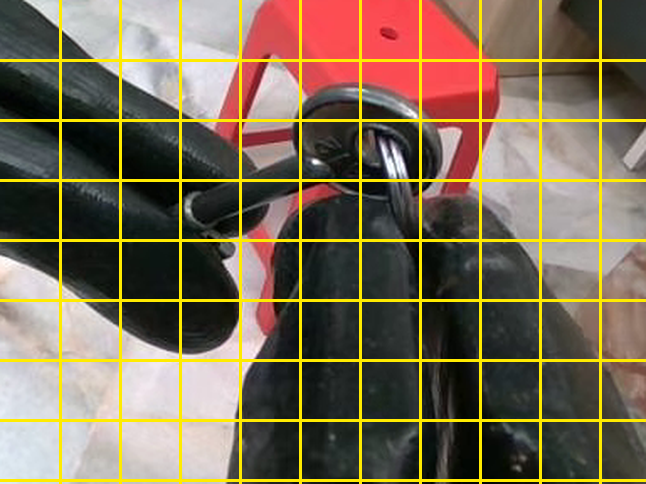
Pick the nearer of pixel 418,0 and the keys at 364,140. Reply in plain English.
It's the keys at 364,140.
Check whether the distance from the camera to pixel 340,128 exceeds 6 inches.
no
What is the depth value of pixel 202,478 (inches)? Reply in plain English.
Approximately 34.0 inches.
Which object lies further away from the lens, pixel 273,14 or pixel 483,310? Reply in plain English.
I think pixel 273,14.
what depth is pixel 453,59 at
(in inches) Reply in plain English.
The camera is 34.7 inches from pixel 453,59.
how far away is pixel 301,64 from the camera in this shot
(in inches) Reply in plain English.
Looks like 32.8 inches.
